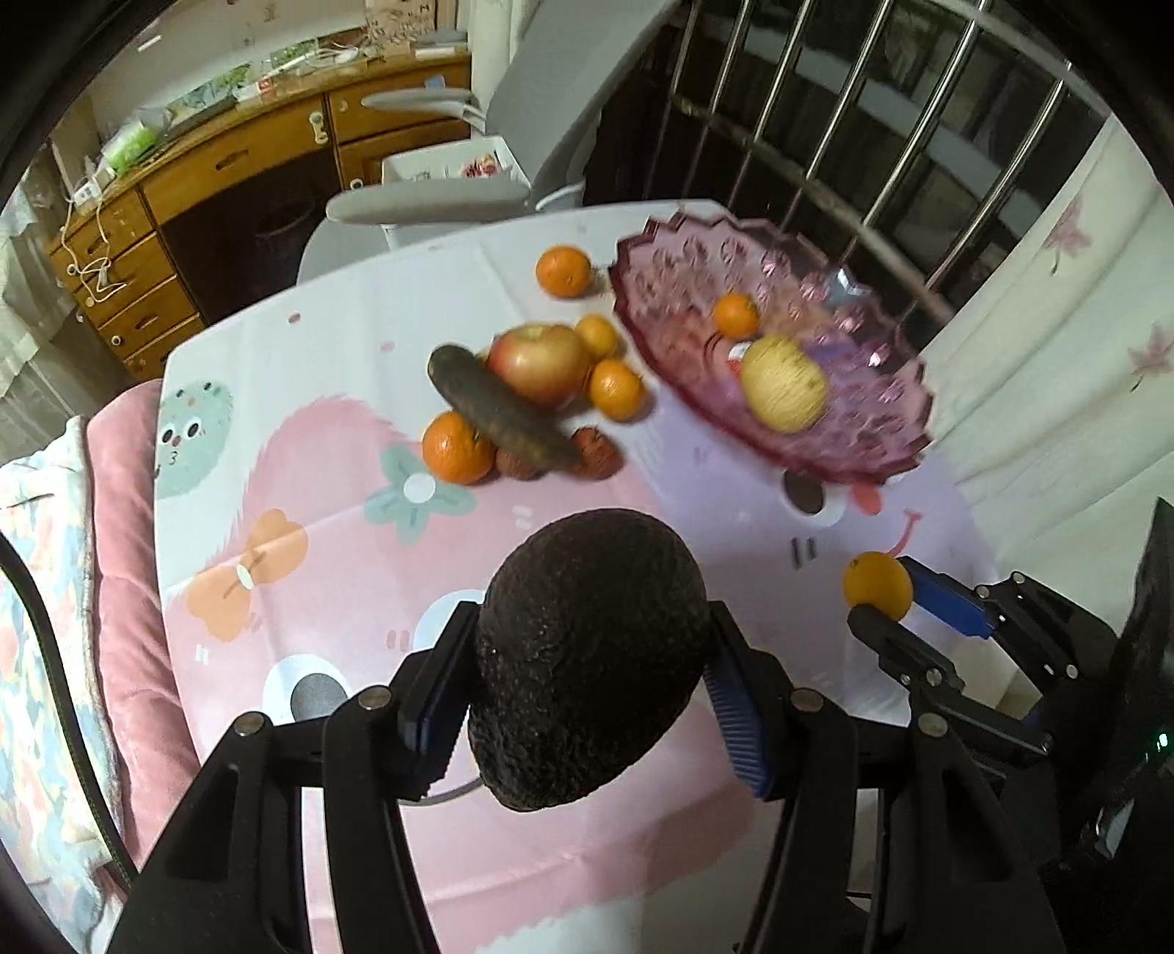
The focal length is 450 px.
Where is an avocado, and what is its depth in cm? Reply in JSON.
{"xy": [593, 624], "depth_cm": 8.1}
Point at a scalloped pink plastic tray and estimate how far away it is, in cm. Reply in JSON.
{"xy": [670, 273], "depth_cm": 33.7}
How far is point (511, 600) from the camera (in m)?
0.09
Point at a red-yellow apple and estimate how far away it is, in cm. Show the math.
Position in the image: (544, 362)
Edges: (509, 330), (581, 391)
Apparent span = sqrt((581 - 509)^2 + (391 - 330)^2) = 94 px
True span ≈ 6.0 cm
Depth = focal length * true span / apparent span = 450 * 6.0 / 94 = 28.7 cm
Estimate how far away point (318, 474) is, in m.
0.27
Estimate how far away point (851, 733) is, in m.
0.06
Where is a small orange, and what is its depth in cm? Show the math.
Position in the image: (454, 452)
Edges: (428, 428), (483, 477)
Apparent span = sqrt((483 - 428)^2 + (477 - 428)^2) = 74 px
True span ≈ 4.5 cm
Depth = focal length * true span / apparent span = 450 * 4.5 / 74 = 27.4 cm
